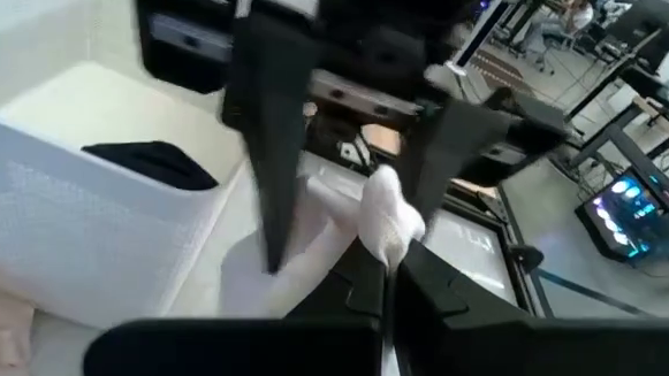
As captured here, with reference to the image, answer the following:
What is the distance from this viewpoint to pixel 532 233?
7.852 feet

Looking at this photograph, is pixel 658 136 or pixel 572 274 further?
pixel 658 136

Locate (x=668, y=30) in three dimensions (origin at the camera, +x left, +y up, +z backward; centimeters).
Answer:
(-266.8, 125.9, -289.0)

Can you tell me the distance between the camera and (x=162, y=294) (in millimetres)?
268

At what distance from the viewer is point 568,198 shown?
3016mm

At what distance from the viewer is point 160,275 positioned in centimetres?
24.1

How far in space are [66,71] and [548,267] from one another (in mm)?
2463

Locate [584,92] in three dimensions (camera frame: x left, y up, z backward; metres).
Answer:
(-2.508, 0.958, -3.655)

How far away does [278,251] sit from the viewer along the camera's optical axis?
4.60 inches

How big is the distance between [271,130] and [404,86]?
6.2 centimetres

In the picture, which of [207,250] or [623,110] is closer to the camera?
[207,250]

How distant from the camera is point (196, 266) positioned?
0.397 meters

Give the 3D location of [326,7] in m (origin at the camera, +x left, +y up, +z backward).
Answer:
(0.003, 0.072, -0.148)

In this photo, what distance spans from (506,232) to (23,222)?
664 millimetres

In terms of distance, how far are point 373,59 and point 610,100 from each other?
13.831ft

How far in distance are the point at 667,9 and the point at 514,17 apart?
1.813 m

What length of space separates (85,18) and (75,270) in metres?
0.376

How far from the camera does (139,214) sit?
0.633 ft

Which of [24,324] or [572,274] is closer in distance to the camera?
[24,324]

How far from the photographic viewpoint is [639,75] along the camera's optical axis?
121.06 inches

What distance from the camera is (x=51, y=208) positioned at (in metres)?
0.203

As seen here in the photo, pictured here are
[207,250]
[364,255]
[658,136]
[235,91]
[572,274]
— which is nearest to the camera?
[364,255]

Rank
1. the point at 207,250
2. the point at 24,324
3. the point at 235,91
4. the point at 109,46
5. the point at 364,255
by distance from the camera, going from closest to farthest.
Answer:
the point at 364,255
the point at 235,91
the point at 24,324
the point at 207,250
the point at 109,46
